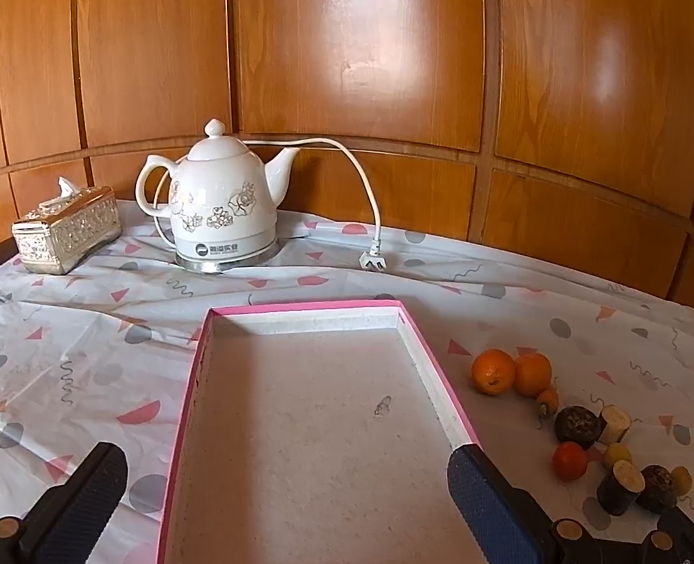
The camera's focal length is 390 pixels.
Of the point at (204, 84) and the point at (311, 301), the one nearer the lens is the point at (311, 301).
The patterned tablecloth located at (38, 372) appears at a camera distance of 0.28 m.
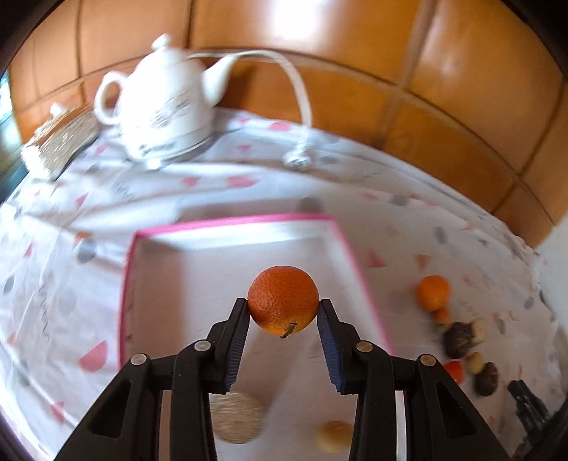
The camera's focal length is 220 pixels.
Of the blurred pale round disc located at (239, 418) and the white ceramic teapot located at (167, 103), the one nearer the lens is the blurred pale round disc.
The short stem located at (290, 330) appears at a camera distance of 0.10 m.
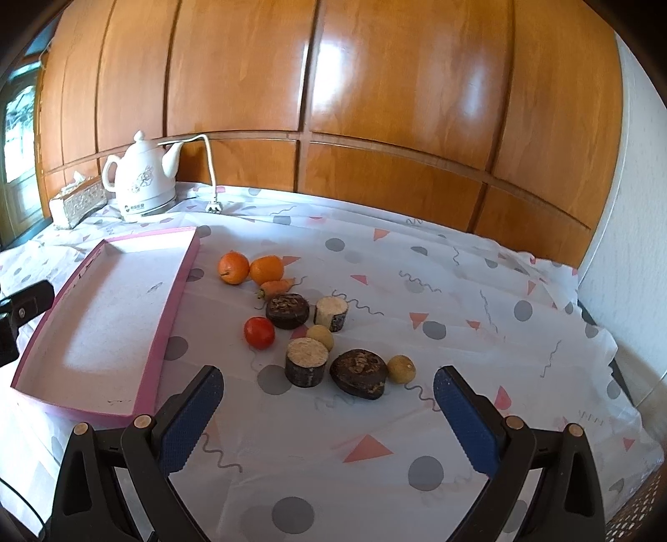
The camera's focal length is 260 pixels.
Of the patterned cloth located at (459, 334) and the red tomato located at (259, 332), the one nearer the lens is the red tomato.
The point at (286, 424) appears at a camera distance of 0.17 m.
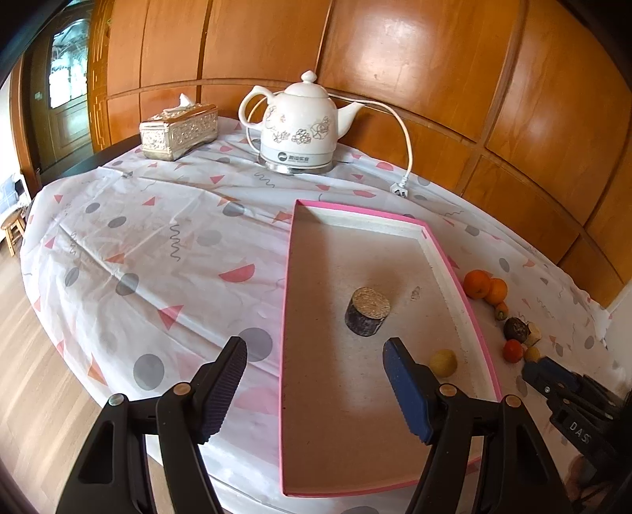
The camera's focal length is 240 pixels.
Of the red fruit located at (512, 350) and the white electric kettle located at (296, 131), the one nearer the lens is the red fruit.
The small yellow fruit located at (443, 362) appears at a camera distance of 0.18 m.
